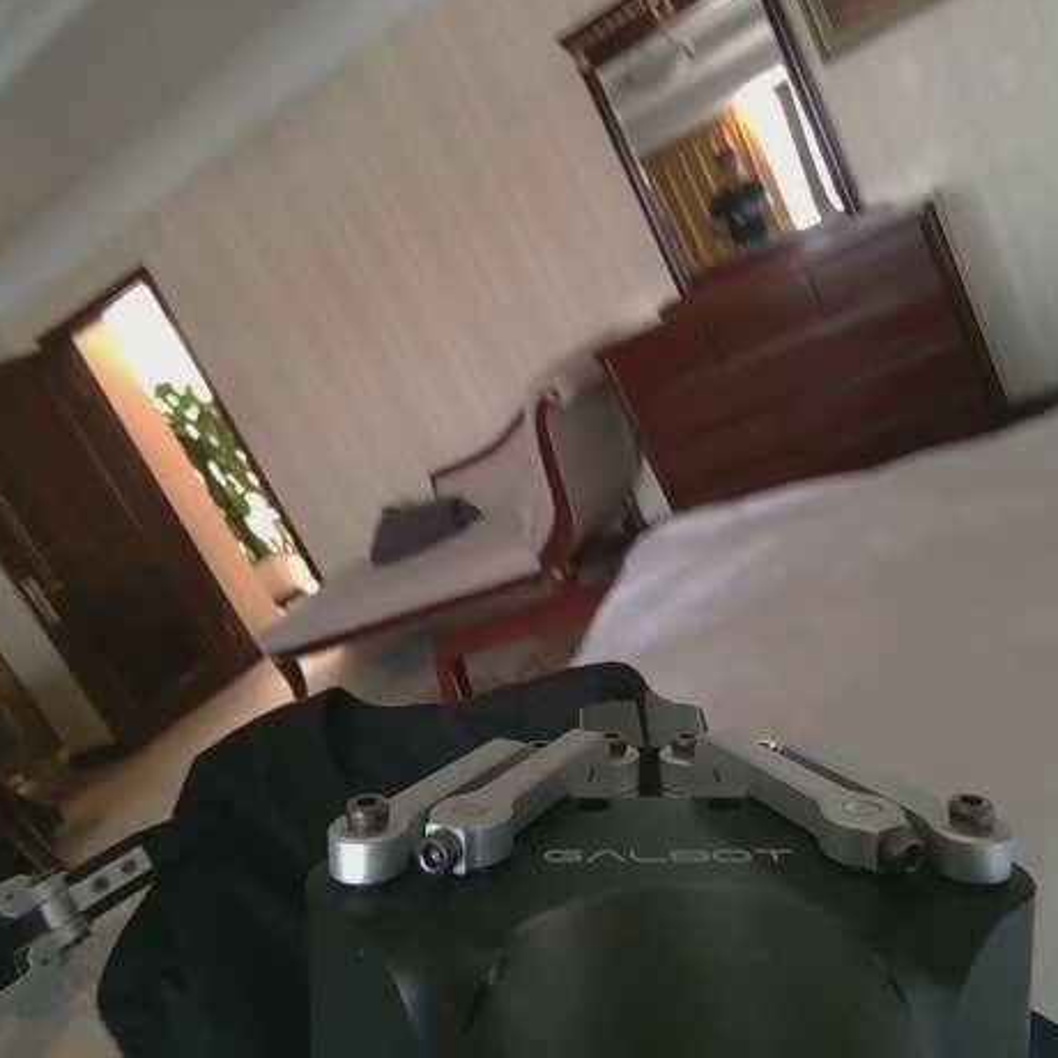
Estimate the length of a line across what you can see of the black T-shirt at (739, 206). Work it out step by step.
Real size: about 20.2 cm
Edge pixels: (739, 185), (739, 244)
Size in the image = 244 - 185 = 59 px
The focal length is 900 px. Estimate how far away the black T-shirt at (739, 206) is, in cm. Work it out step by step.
Depth = focal length * real size / size in the image = 900 * 20.2 / 59 = 308.1 cm
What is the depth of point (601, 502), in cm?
328.1
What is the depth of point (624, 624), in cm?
130.7
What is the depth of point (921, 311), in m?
2.669
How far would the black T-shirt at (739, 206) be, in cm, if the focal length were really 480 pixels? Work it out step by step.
Depth = focal length * real size / size in the image = 480 * 20.2 / 59 = 164.3 cm
